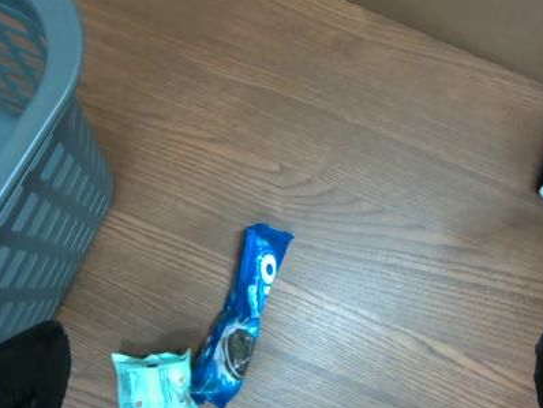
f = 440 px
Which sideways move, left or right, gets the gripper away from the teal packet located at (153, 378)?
Right.
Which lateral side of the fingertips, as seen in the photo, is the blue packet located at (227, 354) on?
Left.
